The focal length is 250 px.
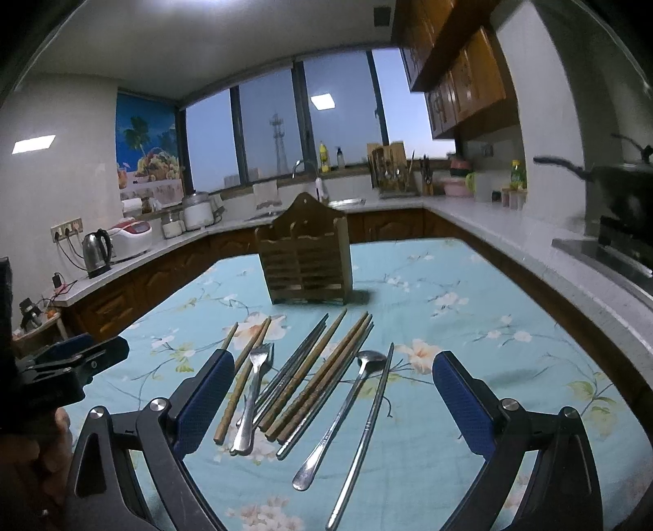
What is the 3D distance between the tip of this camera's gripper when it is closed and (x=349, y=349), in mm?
169

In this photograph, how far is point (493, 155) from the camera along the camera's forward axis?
123.6 cm

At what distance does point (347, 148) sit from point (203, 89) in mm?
1695

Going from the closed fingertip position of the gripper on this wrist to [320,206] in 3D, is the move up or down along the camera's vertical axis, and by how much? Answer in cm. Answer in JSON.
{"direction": "up", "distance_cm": 16.4}

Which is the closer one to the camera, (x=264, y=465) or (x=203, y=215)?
(x=264, y=465)

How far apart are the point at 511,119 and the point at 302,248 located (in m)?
1.265

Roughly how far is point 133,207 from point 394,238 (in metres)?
1.883

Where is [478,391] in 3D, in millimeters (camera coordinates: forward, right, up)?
(72, 52, -39)

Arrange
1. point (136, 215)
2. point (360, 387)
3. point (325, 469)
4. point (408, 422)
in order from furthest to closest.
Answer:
point (136, 215)
point (360, 387)
point (408, 422)
point (325, 469)

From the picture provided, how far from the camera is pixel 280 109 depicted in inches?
73.35

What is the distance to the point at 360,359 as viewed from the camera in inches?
10.67

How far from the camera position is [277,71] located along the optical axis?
5.495 feet

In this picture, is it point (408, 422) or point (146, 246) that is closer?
point (408, 422)

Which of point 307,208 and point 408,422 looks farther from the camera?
point 307,208

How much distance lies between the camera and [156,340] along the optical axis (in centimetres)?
35.6

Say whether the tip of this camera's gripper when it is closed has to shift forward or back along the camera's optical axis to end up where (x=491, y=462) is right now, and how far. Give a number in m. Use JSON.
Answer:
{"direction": "back", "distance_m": 0.089}

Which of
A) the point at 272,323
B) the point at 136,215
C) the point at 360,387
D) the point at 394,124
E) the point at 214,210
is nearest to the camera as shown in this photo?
the point at 360,387

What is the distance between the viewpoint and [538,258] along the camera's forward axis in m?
0.328

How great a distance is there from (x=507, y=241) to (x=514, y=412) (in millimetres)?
518

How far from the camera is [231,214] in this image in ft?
6.869

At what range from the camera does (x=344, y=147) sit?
1913 millimetres

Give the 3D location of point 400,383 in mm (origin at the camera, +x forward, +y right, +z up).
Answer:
(229, 69, -103)

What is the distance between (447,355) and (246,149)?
2454 mm

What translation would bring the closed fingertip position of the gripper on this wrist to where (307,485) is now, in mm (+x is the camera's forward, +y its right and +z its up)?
(10, -19, -114)

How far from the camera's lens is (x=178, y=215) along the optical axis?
5.695ft

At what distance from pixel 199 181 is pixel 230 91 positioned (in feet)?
3.248

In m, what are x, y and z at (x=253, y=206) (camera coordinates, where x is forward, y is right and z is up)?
(2.045, -0.678, 0.641)
